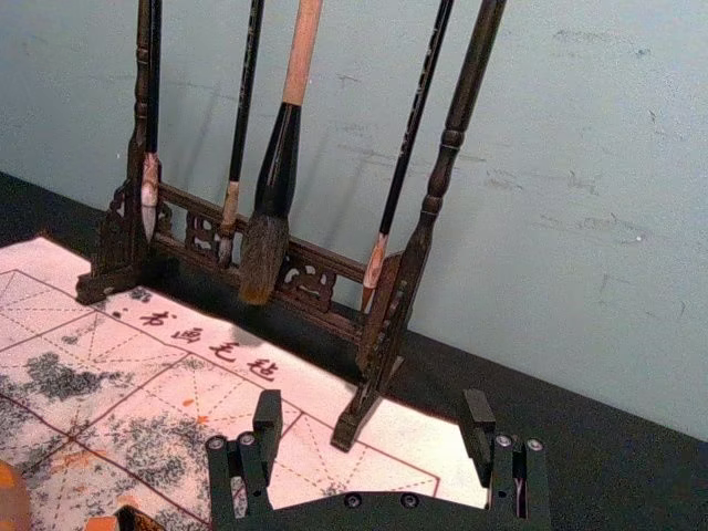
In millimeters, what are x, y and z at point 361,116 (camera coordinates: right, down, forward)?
(9, -138, 402)

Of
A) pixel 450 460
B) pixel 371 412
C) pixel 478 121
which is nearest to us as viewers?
pixel 450 460

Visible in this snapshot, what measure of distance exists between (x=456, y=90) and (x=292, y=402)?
0.232m

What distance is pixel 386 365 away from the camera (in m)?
0.305

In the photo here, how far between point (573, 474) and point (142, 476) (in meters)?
0.282

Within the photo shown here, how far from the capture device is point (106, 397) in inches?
11.08

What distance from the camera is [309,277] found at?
320 millimetres

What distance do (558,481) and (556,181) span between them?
229 mm

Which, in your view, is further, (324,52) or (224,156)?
(224,156)

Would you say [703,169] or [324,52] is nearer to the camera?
[703,169]

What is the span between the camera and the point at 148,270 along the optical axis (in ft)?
1.342

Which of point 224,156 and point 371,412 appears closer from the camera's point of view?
point 371,412

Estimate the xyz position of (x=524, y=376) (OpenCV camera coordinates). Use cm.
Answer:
(16.1, 10.3, 40.3)

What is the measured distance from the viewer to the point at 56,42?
49.8 cm

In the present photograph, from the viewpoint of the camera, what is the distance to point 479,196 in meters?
0.384

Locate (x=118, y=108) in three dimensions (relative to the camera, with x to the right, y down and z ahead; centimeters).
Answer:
(-26.6, -18.0, 49.5)

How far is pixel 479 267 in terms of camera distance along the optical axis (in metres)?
0.401

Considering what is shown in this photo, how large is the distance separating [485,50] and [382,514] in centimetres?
22.5

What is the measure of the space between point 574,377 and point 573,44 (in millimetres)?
284

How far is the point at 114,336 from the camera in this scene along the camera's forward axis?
33.8 cm

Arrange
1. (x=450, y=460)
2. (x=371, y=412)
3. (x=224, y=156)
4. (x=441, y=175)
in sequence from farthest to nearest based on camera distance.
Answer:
(x=224, y=156), (x=371, y=412), (x=450, y=460), (x=441, y=175)

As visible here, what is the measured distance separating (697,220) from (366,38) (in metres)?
0.306

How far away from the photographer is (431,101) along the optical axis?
1.232 feet
